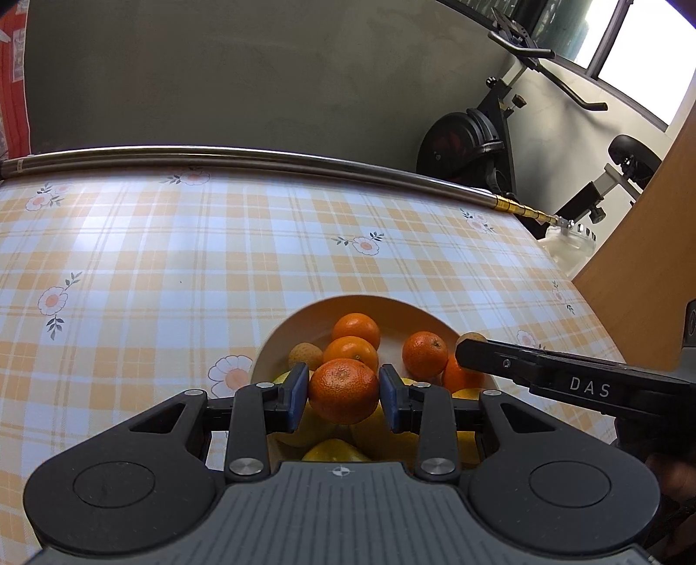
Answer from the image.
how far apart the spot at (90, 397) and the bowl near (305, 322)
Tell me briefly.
~166mm
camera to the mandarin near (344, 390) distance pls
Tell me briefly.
Around 133mm.
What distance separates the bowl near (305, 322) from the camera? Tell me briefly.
Estimated at 233mm.
